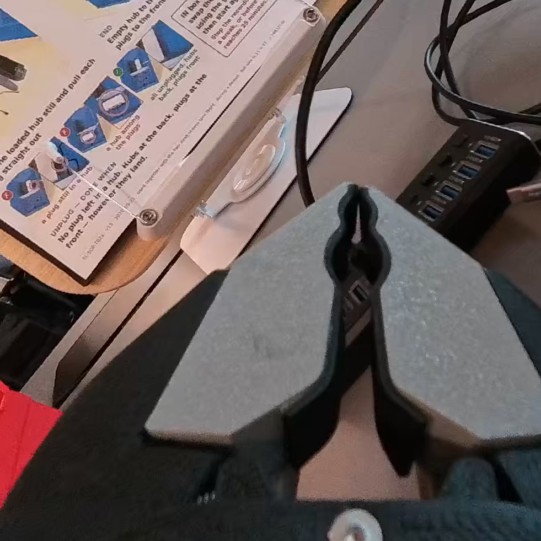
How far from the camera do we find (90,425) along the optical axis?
2.95 inches

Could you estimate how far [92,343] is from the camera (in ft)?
1.934

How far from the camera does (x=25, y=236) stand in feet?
1.132

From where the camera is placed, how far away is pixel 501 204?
19.8 cm

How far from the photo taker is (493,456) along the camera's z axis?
0.197ft

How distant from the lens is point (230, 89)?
33.3 cm

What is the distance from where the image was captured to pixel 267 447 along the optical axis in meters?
0.071

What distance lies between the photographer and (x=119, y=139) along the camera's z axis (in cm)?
34.2

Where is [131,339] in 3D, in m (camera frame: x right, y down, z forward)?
(-0.132, 0.066, 0.502)

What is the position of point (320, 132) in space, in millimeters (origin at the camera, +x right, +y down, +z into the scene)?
(51, -135, 416)

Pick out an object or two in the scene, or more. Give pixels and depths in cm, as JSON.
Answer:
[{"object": "black USB hub", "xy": [476, 175], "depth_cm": 19.5}]
